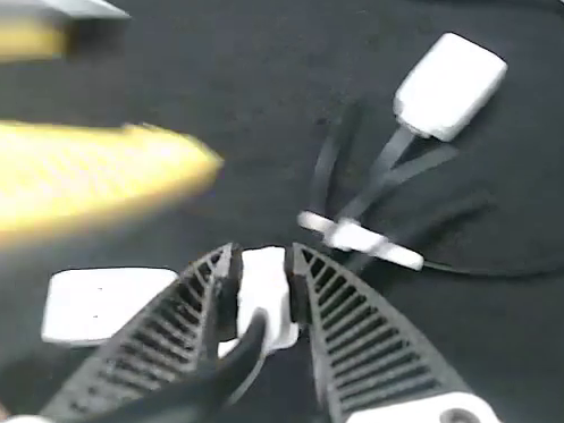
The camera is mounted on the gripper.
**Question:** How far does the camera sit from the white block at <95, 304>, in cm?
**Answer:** 22.7 cm

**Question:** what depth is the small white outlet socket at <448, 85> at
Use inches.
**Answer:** 9.8 in

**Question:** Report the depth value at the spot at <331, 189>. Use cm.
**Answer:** 25.6 cm

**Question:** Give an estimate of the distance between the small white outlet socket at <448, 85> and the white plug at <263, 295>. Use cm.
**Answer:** 17.3 cm

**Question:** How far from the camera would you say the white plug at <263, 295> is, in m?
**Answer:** 0.124 m

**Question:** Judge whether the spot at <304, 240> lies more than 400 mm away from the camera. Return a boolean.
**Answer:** false

